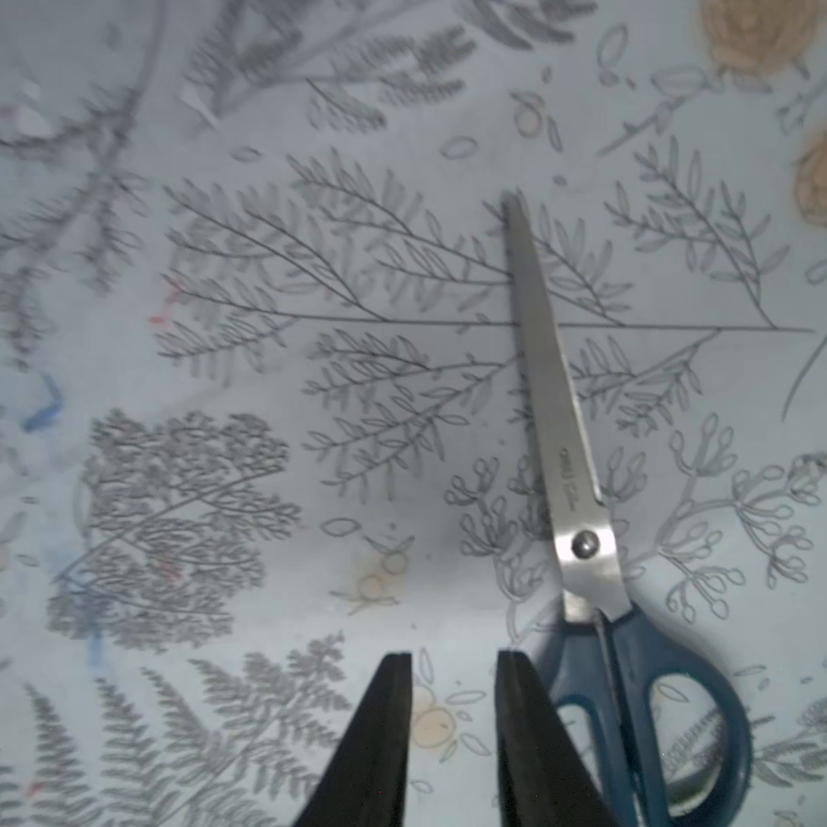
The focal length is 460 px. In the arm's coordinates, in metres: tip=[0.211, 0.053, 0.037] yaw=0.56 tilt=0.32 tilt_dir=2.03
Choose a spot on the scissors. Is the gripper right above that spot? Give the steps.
Scissors: pixel (604, 664)
Where the gripper would land: (451, 599)
Error right in the picture: about 0.039 m
Error up in the picture: about -0.013 m
Picture right, in the arm's axes = (cos(yaw), sin(yaw)) = (cos(0.56), sin(0.56)) = (0.847, 0.531)
Picture up, in the arm's axes = (-sin(yaw), cos(yaw)) = (-0.531, 0.847)
Move = error right * picture right + error up * picture up = 0.039 * (0.847, 0.531) + (-0.013) * (-0.531, 0.847) = (0.040, 0.010) m
Goal = tip + move = (0.211, 0.053) + (0.040, 0.010) = (0.251, 0.063) m
Length of the move = sqrt(0.040^2 + 0.010^2) = 0.041 m
Lined up (within 0.02 m)? 0.041 >= 0.02, so no
